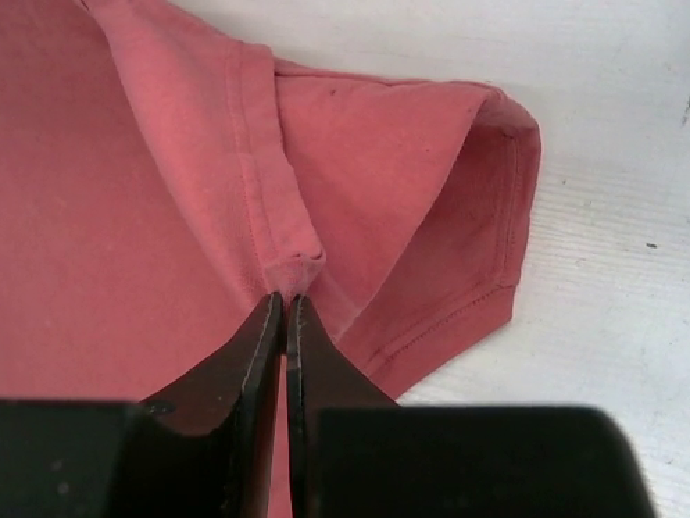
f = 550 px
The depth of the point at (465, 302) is 11.6 inches.
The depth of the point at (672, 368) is 10.6 inches.
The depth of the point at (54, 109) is 15.3 inches.
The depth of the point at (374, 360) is 12.0 inches.
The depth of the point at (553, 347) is 11.2 inches.
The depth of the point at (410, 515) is 1.2 inches.
